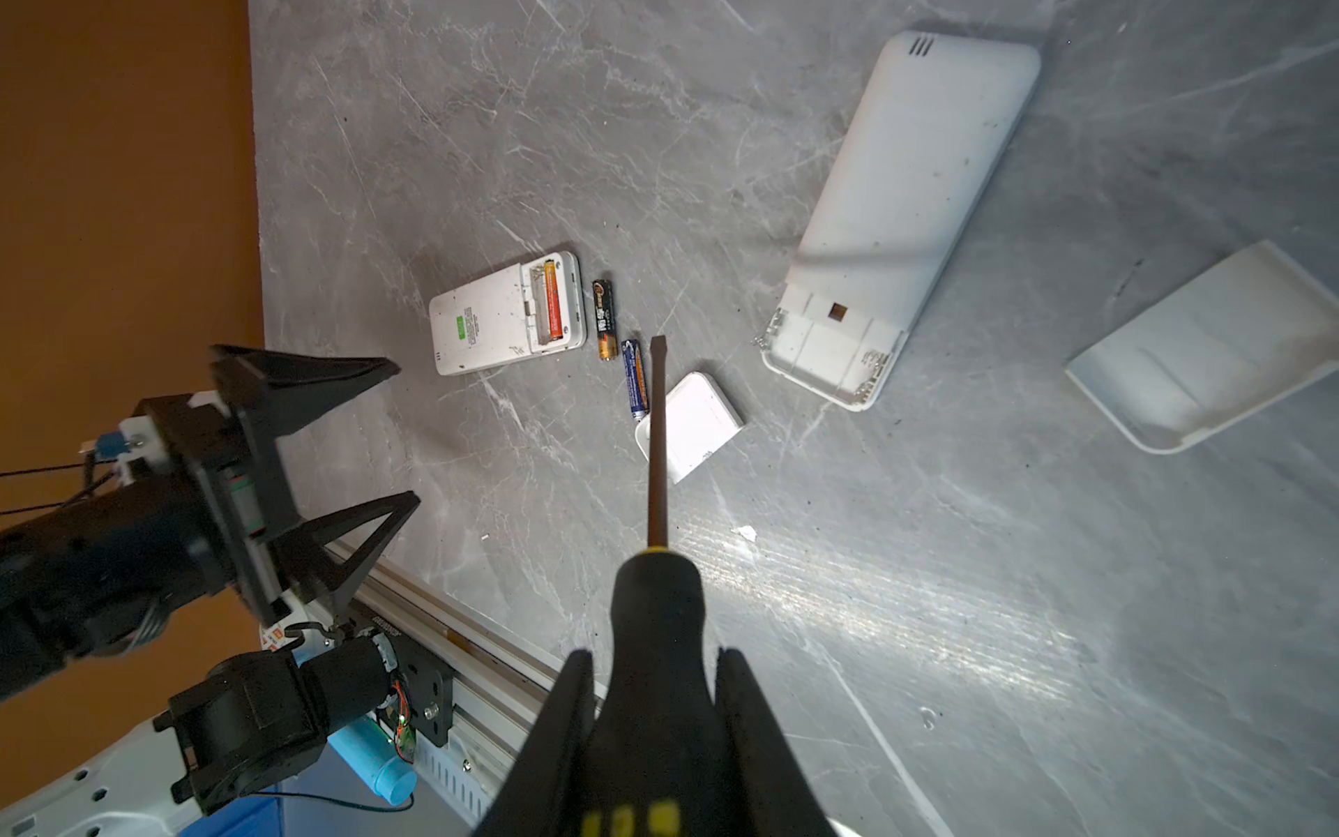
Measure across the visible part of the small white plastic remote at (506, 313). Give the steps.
Real size ≈ 5.7 cm
Opposite edges: (497, 271), (518, 361)
Size in the image = √((518 - 497)² + (361 - 271)²) = 92 px
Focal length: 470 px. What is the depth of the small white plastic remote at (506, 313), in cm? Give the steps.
Depth = focal length × real size / size in the image = 470 × 5.7 / 92 = 29.1 cm
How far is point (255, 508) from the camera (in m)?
0.21
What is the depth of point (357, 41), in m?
0.41
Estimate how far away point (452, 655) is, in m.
0.41
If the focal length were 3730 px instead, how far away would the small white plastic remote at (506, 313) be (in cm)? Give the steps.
Depth = focal length × real size / size in the image = 3730 × 5.7 / 92 = 231.1 cm
